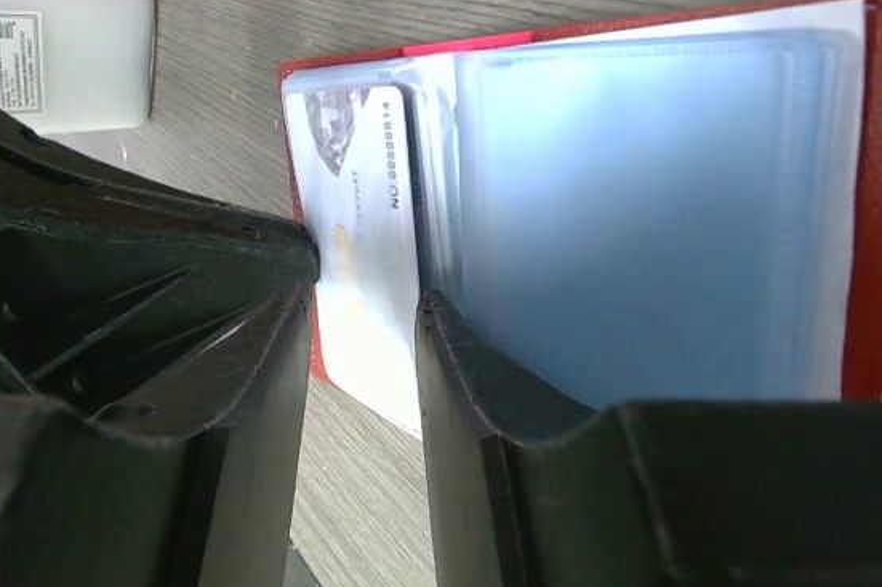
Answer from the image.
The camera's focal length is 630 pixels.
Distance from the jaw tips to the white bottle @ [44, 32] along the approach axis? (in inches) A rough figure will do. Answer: The remaining forward travel before the fingers are even with the white bottle @ [44, 32] is 6in.
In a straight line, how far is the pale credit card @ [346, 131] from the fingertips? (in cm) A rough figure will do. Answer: The distance from the fingertips to the pale credit card @ [346, 131] is 4cm.
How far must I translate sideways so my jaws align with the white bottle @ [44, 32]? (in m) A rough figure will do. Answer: Centering the tool tip on the white bottle @ [44, 32] calls for a sideways translation of 0.14m left.
